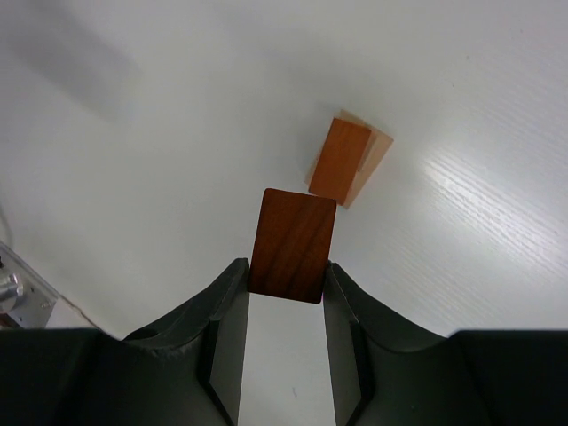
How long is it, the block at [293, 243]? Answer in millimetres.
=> Around 41 millimetres
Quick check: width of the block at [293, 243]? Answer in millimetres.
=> Around 29 millimetres
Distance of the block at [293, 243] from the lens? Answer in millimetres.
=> Around 138 millimetres
